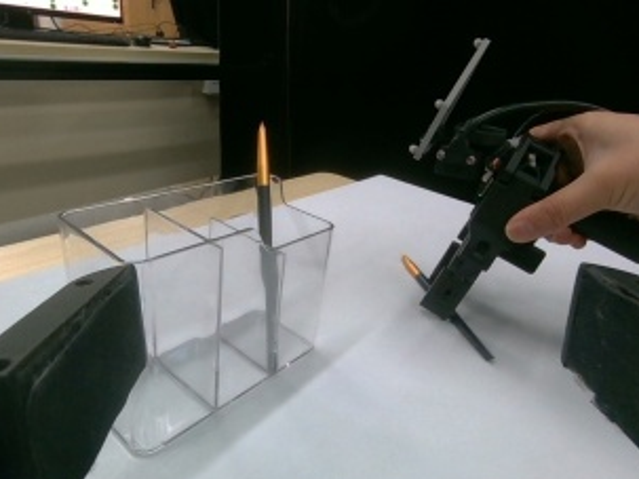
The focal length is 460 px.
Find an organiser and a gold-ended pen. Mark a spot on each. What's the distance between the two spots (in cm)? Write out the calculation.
Organiser: pixel (233, 290), depth ~ 20.9 cm
Gold-ended pen: pixel (410, 264), depth ~ 40.3 cm
Difference across the image ~ 12.5 cm
Depth difference = 40.3 - 20.9 = 19.4 cm
Straight-line distance = sqrt(difference across the image**2 + depth difference**2) = sqrt(12.5**2 + 19.4**2) = 23.1 cm
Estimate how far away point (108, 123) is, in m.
1.540
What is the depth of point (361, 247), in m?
0.443
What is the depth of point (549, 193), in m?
0.291
